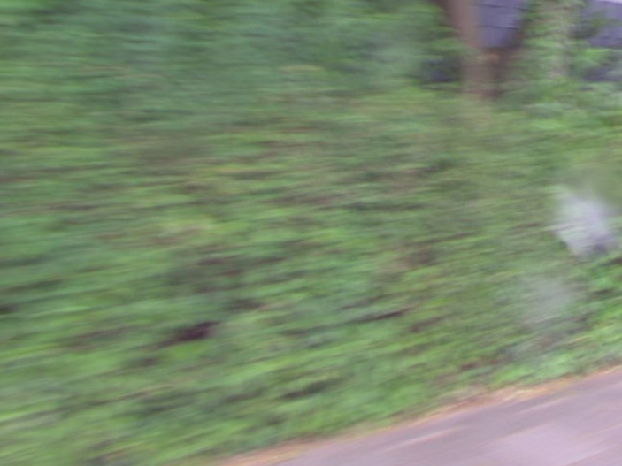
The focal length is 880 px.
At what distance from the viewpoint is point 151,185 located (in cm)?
354

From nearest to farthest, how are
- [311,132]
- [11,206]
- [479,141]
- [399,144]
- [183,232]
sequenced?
[11,206] → [183,232] → [311,132] → [399,144] → [479,141]

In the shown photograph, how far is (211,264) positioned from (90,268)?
1.62 ft

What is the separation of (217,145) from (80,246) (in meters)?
0.65

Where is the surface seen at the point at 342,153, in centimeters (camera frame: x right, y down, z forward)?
(15, -35, 409)

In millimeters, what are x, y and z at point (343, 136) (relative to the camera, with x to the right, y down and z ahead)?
(152, -421, 4000)

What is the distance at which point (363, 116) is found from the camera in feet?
13.7

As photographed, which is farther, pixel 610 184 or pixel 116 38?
pixel 610 184

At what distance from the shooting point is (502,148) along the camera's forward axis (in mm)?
4634

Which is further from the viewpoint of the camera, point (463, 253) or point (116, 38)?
point (463, 253)

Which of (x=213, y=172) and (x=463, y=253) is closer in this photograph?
(x=213, y=172)

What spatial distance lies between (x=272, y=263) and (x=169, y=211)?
0.52 meters

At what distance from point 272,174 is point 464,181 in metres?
1.08

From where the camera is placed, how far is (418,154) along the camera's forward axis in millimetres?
4260

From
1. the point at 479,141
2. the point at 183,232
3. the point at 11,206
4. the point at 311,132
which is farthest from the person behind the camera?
the point at 479,141

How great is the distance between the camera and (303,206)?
4070mm

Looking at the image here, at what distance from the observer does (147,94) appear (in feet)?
12.4

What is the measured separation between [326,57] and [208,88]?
1.17 metres

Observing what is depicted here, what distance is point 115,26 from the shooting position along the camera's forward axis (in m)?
3.84

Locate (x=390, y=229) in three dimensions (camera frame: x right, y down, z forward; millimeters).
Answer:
(379, -17, 4160)

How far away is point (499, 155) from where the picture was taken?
447 centimetres

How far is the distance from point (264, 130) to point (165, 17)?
91 centimetres

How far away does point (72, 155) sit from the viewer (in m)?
3.42
